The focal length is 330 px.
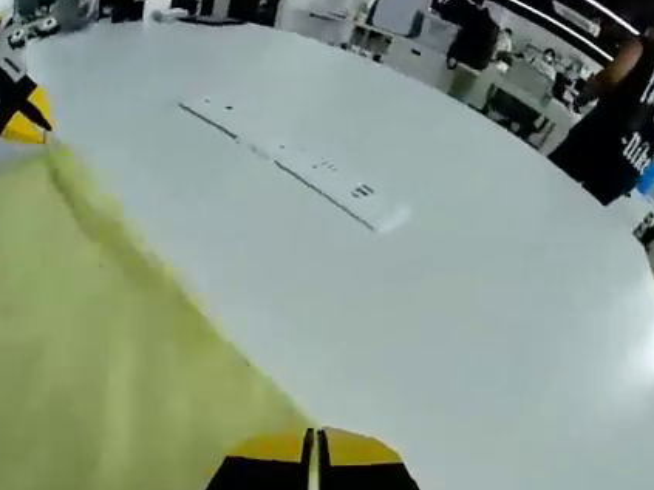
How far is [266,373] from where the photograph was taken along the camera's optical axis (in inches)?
6.08

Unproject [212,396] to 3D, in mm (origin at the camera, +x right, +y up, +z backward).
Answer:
(-53, -70, -134)

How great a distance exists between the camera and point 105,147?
0.26 metres

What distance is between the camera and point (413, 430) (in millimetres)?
148

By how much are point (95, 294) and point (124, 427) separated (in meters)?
0.08

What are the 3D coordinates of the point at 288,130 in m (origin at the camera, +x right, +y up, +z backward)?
(-0.042, 0.128, -0.348)

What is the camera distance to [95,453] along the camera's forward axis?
0.10 meters

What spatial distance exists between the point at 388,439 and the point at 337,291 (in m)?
0.10

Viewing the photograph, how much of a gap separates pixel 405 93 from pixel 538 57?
558.5 centimetres

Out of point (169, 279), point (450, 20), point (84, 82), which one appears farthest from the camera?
point (450, 20)

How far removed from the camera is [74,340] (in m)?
0.13

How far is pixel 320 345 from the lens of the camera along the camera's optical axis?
174 mm

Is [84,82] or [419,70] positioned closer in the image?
[84,82]

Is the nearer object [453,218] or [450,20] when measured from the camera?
[453,218]

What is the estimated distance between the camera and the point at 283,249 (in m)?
0.22

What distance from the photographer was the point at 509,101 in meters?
2.47

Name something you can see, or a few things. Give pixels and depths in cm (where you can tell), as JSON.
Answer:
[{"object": "long white strip", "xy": [297, 163], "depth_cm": 30.2}, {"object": "black shirt", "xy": [622, 105]}]

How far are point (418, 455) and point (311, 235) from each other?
16.0 cm
